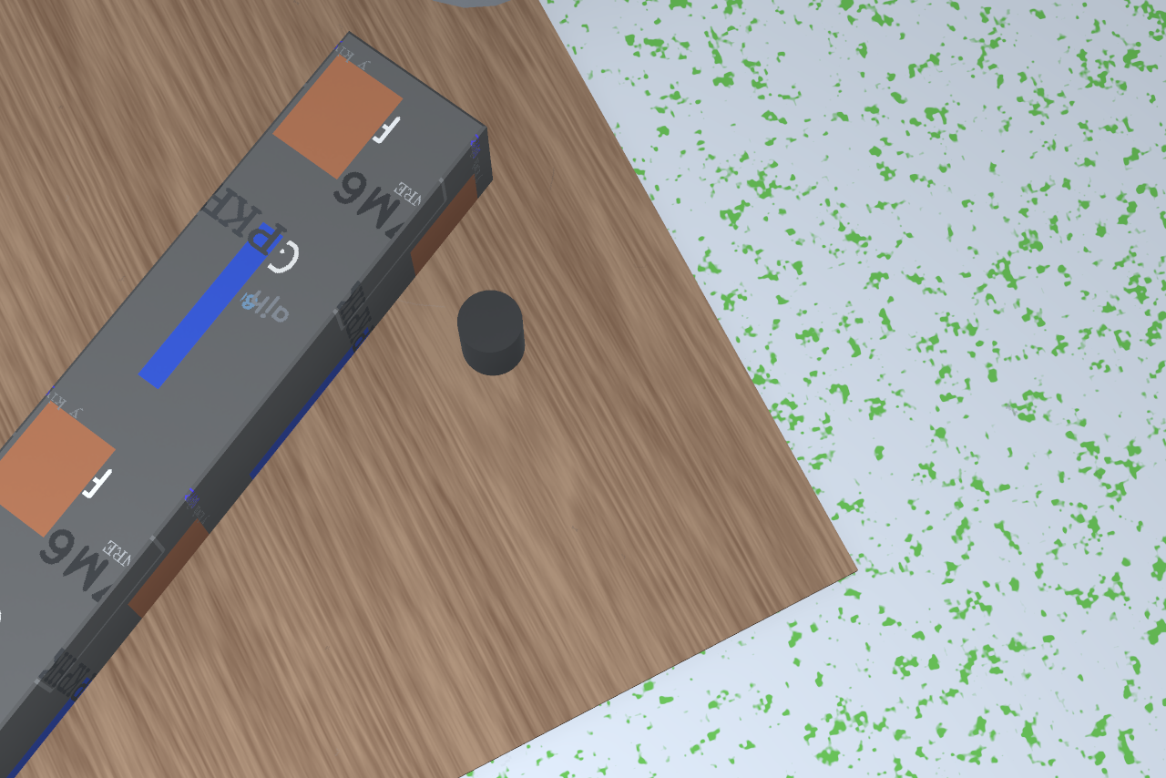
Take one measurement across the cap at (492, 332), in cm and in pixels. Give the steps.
True size ≈ 1.6 cm
Edge pixels: (459, 337), (523, 328)
Apparent size = √((523 − 459)² + (337 − 328)²) = 65 px
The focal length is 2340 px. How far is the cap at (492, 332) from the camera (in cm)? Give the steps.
Distance from the camera = focal length × true size ÷ apparent size = 2340 × 1.6 ÷ 65 = 57.6 cm
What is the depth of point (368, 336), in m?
0.61
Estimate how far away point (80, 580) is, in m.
0.56
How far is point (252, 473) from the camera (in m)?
0.60
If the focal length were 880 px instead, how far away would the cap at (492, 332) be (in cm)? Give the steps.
Distance from the camera = focal length × true size ÷ apparent size = 880 × 1.6 ÷ 65 = 21.7 cm
